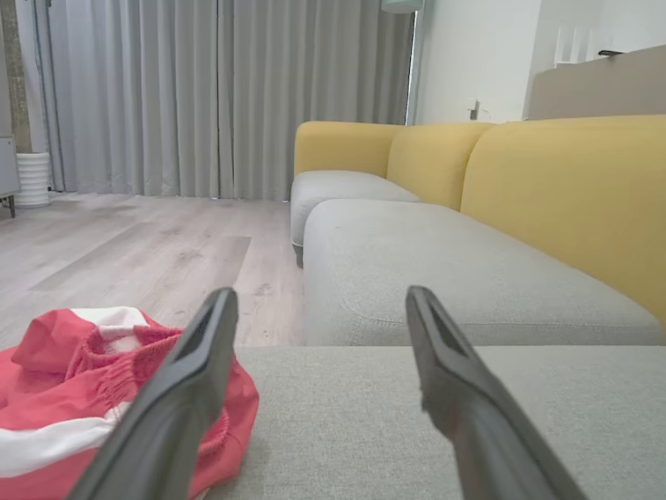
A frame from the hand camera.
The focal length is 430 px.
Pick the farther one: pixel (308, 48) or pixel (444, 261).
pixel (308, 48)
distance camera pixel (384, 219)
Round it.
121 cm
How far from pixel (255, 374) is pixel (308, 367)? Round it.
5 cm
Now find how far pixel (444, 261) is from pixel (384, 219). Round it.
40 cm
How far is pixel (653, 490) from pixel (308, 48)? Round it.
369 cm
